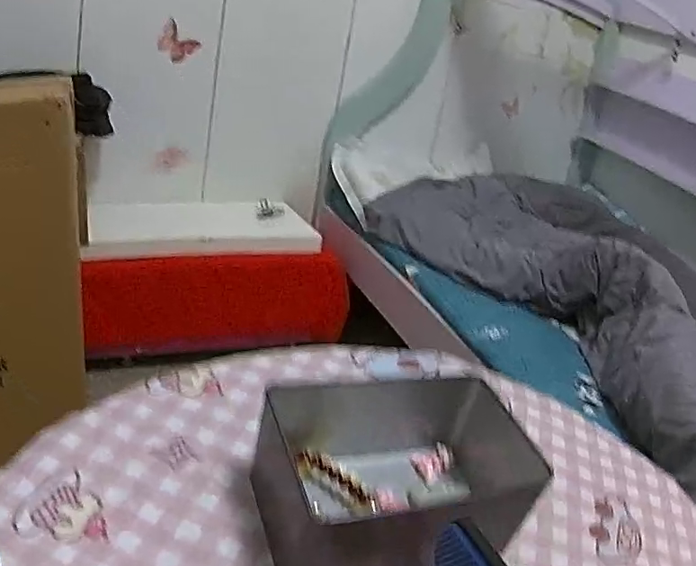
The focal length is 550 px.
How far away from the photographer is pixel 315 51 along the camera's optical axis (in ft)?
5.230

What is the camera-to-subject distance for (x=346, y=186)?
1.655 meters

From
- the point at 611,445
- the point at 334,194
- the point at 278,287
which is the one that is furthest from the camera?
the point at 334,194

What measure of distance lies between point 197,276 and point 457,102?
3.640 feet

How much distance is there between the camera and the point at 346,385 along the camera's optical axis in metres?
0.307

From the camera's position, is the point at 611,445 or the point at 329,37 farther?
the point at 329,37

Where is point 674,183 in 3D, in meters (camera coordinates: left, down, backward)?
(-1.205, -0.400, -1.747)

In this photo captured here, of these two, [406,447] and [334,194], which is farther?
[334,194]

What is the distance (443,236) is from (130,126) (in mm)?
910

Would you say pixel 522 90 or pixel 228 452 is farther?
pixel 522 90

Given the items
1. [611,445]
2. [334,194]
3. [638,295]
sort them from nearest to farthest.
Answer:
[611,445]
[638,295]
[334,194]

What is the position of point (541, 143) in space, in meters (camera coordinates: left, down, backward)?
(-0.791, -0.567, -2.090)

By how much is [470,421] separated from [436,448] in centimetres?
3.4

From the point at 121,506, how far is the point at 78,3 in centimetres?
143.0

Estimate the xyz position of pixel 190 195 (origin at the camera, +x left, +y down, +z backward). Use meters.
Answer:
(0.468, -0.273, -1.632)

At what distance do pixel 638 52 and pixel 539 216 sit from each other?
100.3cm

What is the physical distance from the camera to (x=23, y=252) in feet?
2.703

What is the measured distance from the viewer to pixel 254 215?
1602mm

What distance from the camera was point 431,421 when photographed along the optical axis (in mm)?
349

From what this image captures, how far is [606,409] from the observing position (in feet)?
3.291

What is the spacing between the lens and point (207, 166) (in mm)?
1616

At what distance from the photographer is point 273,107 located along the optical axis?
1.621 metres

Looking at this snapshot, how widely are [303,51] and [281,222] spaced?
532 mm
